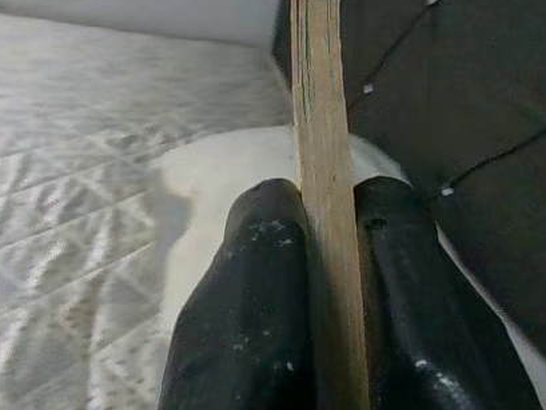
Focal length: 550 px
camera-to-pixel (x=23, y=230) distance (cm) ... 69.0
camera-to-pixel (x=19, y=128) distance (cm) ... 88.7
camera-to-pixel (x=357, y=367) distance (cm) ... 7.2
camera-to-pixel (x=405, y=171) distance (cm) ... 70.3
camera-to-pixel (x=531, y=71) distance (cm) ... 48.8
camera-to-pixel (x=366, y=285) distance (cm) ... 7.5
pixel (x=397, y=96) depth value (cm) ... 73.5
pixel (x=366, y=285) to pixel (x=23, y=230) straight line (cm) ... 69.6
